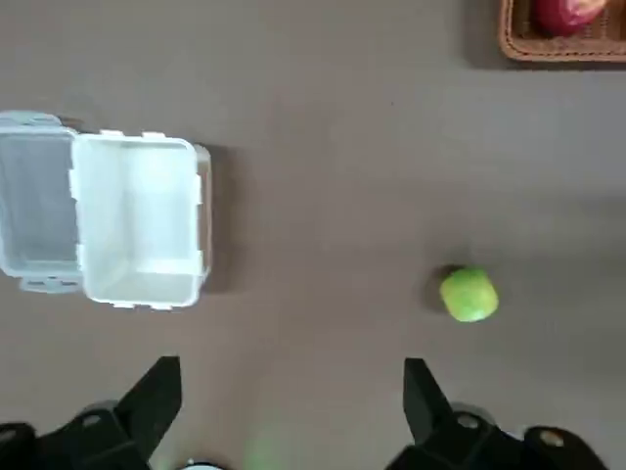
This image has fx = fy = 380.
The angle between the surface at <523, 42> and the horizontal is 48°.
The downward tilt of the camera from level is 77°.
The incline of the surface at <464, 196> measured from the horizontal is 0°.
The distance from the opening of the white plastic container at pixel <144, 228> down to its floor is 10.1 cm.
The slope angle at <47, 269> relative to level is 58°.
